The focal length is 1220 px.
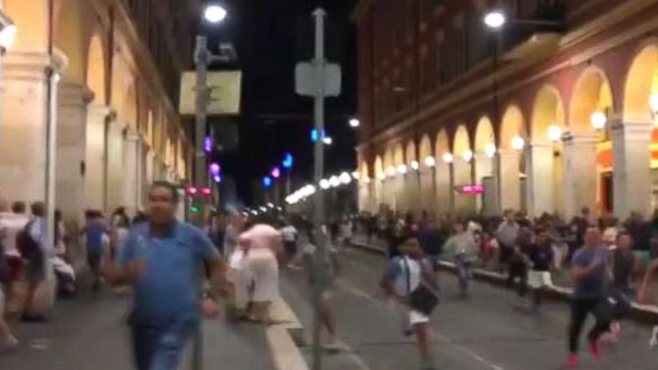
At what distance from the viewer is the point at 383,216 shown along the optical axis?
2433 inches

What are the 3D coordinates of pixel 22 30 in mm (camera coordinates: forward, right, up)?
(19538, -4889, 2468)

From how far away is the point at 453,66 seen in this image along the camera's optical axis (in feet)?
178

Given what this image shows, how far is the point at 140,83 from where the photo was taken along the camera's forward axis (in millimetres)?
41814

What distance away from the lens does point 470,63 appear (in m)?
50.1

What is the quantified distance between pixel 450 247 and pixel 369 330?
8229 mm

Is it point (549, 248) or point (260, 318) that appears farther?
point (549, 248)

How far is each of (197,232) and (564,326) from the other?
12.8 metres

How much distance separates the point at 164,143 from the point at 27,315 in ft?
133

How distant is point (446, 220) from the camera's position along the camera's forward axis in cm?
4763

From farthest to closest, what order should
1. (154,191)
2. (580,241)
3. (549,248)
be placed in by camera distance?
(580,241) → (549,248) → (154,191)

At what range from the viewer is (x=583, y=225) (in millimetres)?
28205

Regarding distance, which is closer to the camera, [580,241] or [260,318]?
[260,318]

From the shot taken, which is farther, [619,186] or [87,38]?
[619,186]

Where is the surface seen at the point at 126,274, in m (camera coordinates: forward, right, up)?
(6.99, -1.16, -0.51)

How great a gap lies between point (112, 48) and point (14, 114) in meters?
12.2

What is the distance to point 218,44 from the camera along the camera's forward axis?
23481 mm

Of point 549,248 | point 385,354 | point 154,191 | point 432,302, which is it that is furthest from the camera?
point 549,248

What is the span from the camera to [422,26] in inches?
2442

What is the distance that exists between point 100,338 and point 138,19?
2686 centimetres

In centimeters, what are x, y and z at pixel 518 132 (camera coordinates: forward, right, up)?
(4247, 666, 184)

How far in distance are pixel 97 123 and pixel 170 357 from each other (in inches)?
903

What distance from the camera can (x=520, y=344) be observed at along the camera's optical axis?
1649 centimetres
